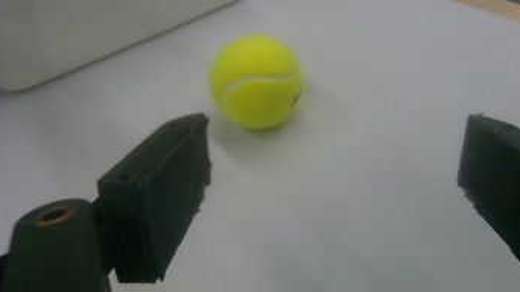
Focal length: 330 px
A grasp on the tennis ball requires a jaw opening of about 64 mm.
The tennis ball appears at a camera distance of 213 mm.
